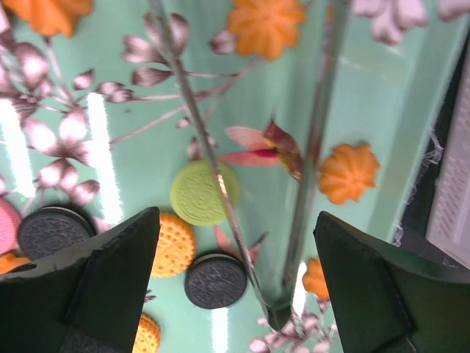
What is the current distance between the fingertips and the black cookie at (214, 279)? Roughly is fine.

around 8 cm

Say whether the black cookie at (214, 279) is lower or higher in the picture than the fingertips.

lower

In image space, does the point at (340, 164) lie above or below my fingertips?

above

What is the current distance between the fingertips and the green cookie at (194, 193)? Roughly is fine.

around 4 cm

